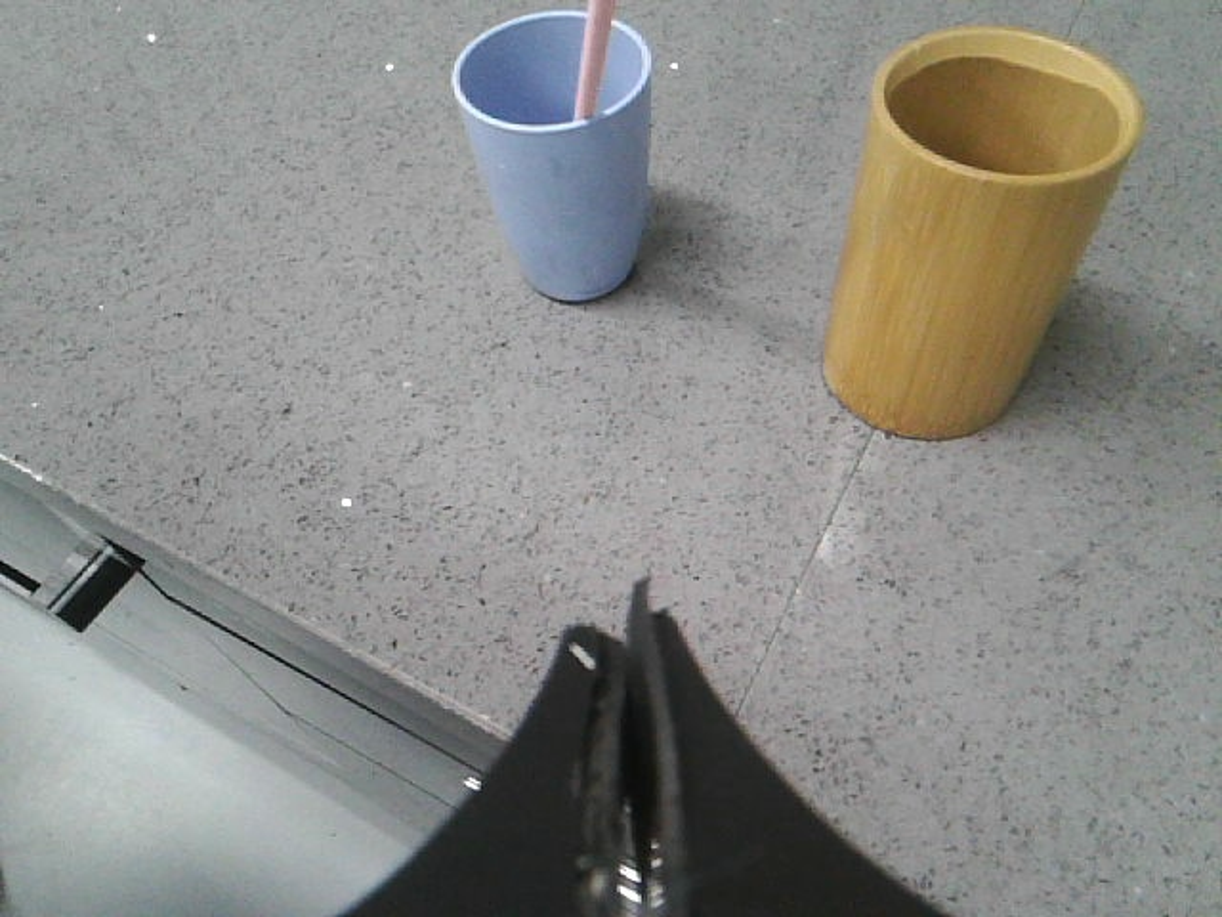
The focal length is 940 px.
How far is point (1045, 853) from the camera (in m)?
0.292
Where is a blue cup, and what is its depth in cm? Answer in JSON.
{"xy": [566, 182], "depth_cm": 36.7}
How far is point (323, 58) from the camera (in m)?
0.576
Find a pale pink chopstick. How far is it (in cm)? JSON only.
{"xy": [596, 56], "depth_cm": 31.8}
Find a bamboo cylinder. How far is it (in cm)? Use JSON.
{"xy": [1003, 132], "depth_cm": 34.3}
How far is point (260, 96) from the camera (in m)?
0.557
